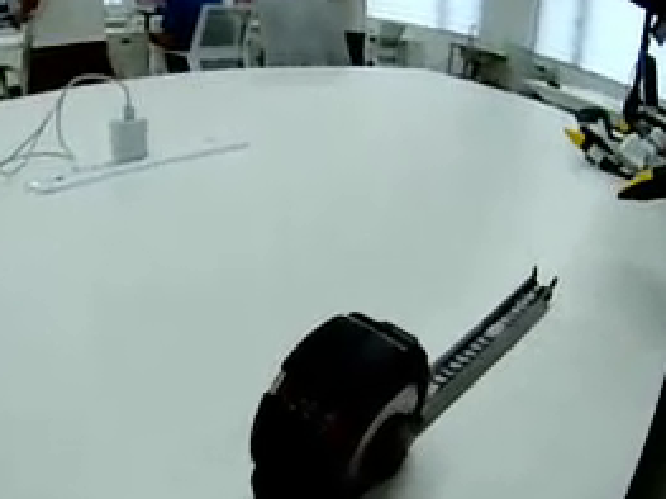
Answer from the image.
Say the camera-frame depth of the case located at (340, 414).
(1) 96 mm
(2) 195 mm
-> 2
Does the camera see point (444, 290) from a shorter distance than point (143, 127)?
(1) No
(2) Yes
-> 2
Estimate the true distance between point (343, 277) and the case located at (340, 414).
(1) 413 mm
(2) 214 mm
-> 2
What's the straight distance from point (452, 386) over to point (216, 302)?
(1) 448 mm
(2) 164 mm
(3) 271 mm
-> 2
